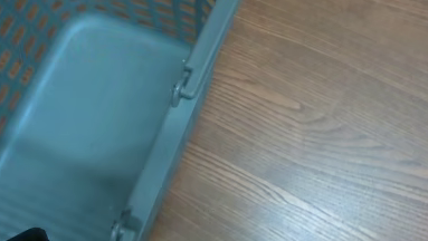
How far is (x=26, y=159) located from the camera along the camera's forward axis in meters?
0.507

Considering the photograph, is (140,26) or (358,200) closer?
(358,200)

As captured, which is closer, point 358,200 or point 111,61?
point 358,200

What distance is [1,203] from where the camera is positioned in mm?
493

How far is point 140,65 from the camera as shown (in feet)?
1.743

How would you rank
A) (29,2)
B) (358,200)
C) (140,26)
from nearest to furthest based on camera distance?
(29,2) → (358,200) → (140,26)

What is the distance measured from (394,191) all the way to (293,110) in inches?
7.09

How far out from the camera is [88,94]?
525 millimetres

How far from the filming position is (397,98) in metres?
0.522

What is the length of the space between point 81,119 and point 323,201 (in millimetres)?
355

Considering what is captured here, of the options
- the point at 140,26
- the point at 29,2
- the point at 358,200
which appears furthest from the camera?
the point at 140,26

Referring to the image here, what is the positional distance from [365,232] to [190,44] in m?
0.356

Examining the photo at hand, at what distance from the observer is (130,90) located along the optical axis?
0.523 m

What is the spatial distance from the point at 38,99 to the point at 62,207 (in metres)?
0.156

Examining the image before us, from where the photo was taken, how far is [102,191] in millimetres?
491

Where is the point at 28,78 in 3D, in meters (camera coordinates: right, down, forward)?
(-0.255, -0.058, 0.513)

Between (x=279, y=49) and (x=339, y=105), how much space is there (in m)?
0.122

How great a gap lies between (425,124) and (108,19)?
0.490 metres

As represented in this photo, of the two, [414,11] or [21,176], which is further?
[414,11]

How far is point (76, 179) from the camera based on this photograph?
49.7cm

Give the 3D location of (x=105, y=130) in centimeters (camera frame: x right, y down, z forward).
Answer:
(-14.9, 1.3, 51.2)

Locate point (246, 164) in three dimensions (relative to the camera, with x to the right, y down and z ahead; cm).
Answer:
(4.6, 6.2, 50.9)

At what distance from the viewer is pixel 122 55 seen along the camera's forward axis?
536 mm
